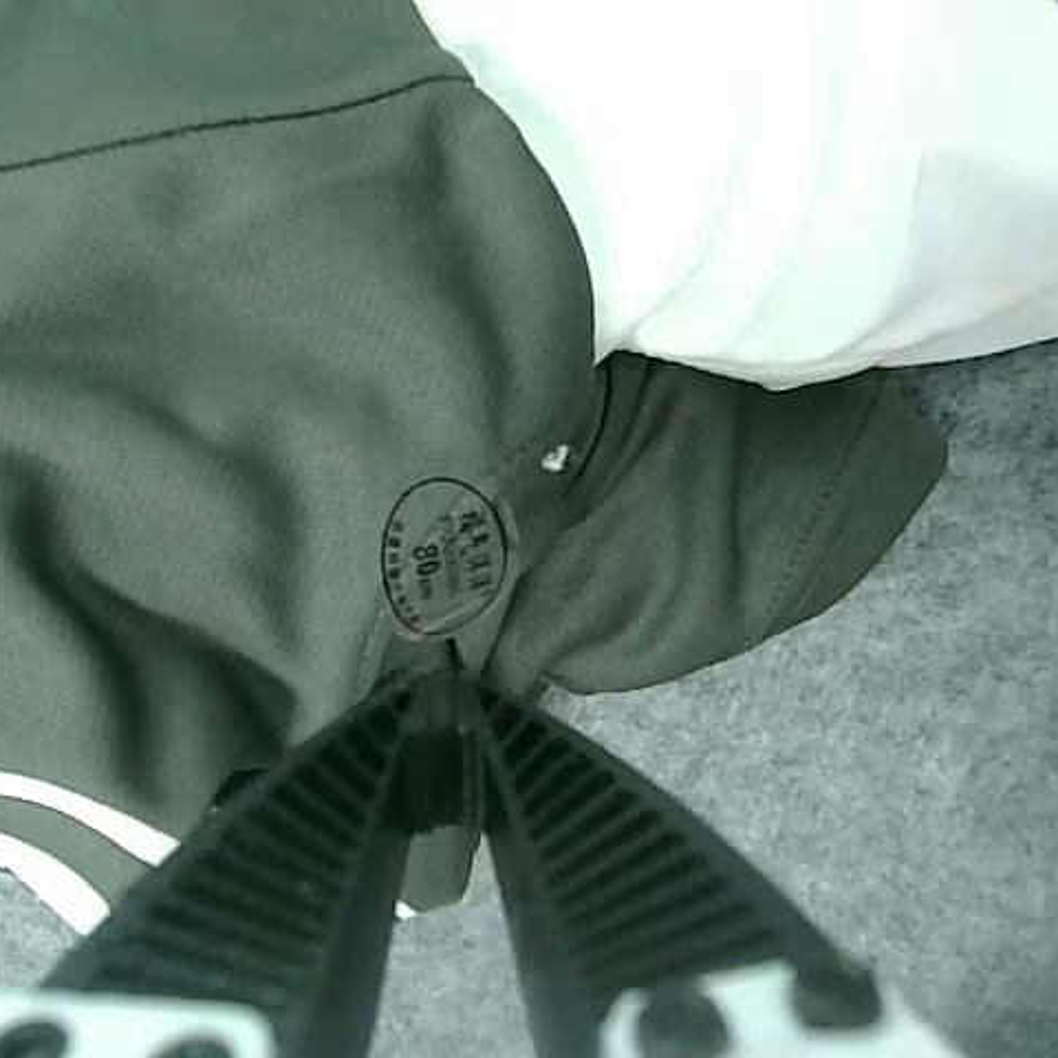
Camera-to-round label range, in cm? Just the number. 16.2
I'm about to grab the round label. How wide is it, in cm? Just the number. 2.1
